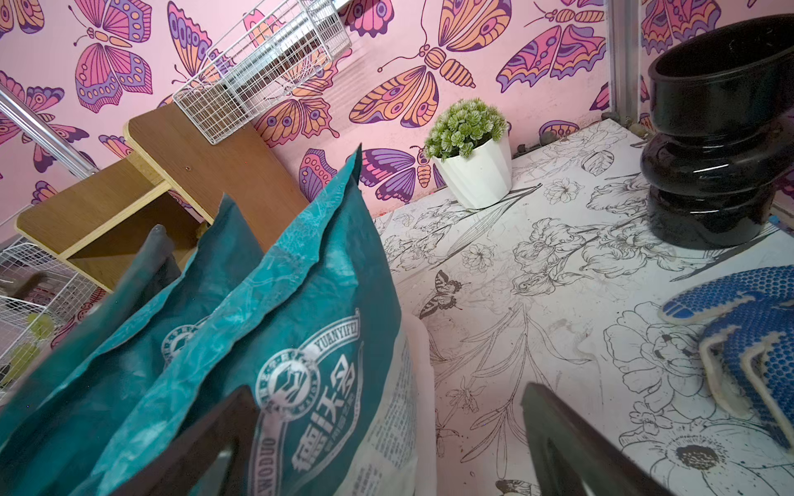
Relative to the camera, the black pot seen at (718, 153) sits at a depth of 252 mm.
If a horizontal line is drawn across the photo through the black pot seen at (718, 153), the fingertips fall below it.
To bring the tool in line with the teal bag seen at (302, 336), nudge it left.
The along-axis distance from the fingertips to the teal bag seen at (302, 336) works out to 31 mm.
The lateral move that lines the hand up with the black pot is 296 mm right.
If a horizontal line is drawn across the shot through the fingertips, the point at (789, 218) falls above it.
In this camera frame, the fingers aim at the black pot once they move up.
